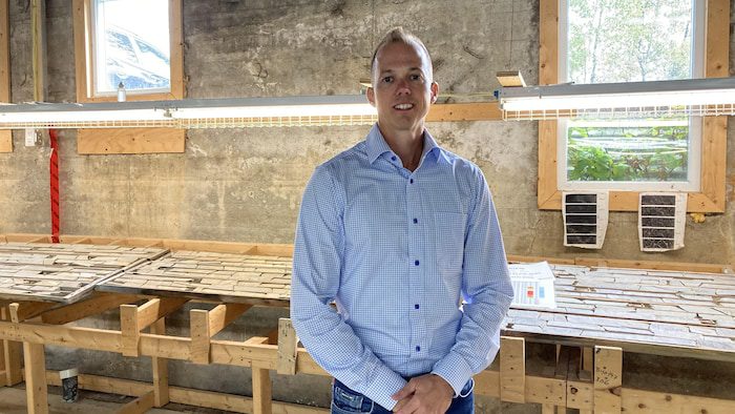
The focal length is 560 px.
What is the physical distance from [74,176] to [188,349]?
235cm

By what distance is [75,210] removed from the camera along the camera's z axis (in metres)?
4.12

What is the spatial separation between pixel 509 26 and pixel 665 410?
216 cm

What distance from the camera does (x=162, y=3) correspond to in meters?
3.95

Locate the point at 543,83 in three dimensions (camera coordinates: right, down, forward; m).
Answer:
(0.99, -0.69, 3.13)

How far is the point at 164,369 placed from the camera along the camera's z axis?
379cm

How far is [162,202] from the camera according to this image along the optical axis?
3.93 m

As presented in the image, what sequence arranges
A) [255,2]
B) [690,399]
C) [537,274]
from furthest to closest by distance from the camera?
1. [255,2]
2. [537,274]
3. [690,399]

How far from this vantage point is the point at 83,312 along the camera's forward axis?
10.1ft

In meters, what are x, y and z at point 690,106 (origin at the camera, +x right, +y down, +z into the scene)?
(1.65, -0.51, 2.84)

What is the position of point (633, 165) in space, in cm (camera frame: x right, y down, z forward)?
(149, -23, 311)

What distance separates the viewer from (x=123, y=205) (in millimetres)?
4008

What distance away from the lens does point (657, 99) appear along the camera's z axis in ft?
7.03

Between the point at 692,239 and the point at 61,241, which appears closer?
the point at 692,239

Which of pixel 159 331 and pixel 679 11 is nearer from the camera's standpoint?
pixel 679 11

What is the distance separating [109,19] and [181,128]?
1113 mm

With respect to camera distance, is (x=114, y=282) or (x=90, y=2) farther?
(x=90, y=2)

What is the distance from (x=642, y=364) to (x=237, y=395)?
8.29 feet

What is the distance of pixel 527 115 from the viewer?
10.3 ft

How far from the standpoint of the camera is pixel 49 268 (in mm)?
3148

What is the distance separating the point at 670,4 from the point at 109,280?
3.32m

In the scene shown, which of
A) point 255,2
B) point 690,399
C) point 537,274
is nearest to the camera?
point 690,399

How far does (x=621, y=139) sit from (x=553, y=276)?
0.96m
